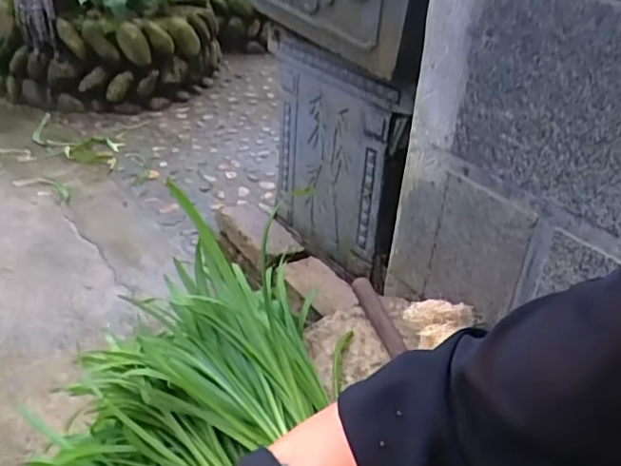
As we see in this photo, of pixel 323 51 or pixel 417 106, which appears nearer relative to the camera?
pixel 417 106

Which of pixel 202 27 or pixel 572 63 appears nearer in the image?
pixel 572 63

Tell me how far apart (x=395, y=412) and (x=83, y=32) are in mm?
2064

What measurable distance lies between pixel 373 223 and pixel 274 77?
1874mm

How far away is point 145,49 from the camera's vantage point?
2188 mm

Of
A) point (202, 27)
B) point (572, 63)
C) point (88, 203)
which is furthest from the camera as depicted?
point (202, 27)

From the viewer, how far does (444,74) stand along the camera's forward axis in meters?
0.716

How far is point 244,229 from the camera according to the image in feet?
3.778

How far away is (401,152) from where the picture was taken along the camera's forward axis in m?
1.026

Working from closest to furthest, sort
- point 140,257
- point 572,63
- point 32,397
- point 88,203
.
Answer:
1. point 572,63
2. point 32,397
3. point 140,257
4. point 88,203

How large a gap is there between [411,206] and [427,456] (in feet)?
1.735

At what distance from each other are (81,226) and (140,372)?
1014mm

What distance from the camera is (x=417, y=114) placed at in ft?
2.498

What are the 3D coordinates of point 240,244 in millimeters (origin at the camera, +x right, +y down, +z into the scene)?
(-143, 24, 1187)

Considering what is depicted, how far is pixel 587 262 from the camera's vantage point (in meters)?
0.627

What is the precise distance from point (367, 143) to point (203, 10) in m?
1.660

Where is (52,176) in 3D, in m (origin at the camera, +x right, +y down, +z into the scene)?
(-0.772, -0.169, 1.750)

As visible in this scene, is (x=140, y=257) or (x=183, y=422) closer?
(x=183, y=422)

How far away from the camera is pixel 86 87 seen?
6.723ft

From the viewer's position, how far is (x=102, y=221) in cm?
156.1

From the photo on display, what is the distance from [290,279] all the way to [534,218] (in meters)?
0.520

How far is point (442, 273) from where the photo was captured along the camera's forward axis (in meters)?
0.806

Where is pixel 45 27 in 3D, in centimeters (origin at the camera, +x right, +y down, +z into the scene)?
(-92.4, -71.7, 203.5)
